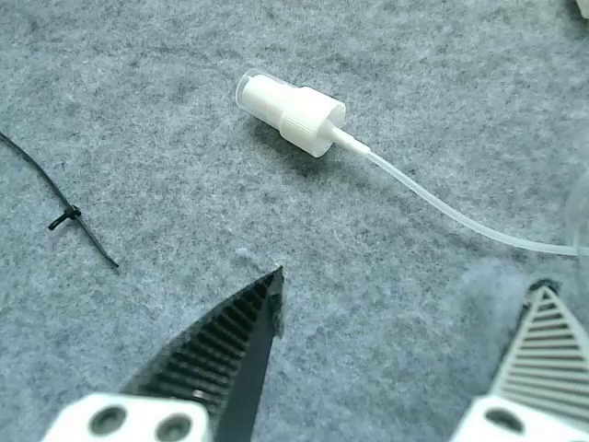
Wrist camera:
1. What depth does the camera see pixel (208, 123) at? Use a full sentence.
The range from the camera to pixel (208, 123) is 18.0 centimetres.
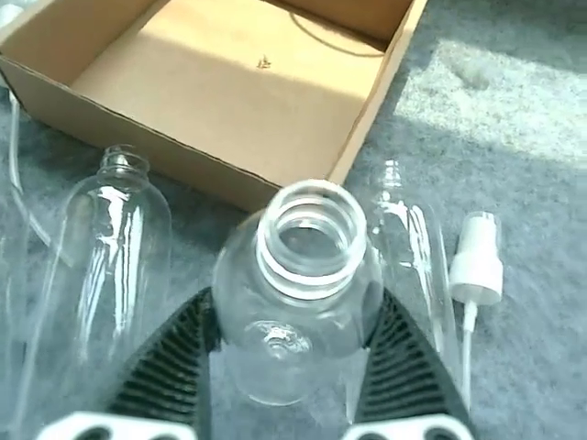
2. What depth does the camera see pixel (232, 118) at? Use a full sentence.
The range from the camera to pixel (232, 118) is 21.2 centimetres.
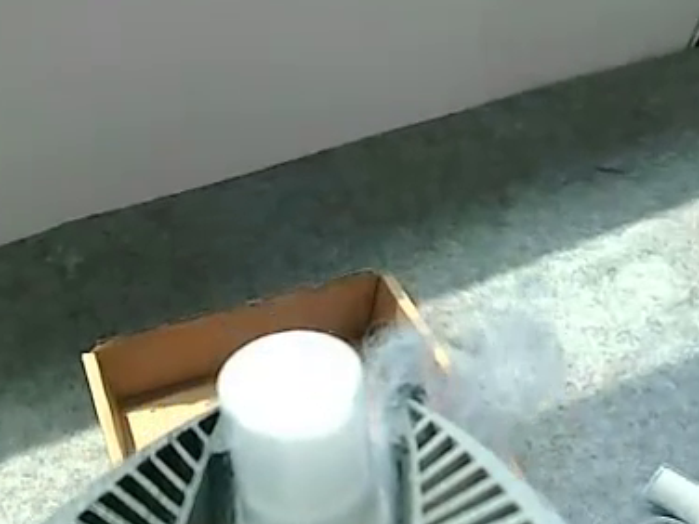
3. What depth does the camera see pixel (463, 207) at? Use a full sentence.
The range from the camera to pixel (463, 207) is 52.8 centimetres.
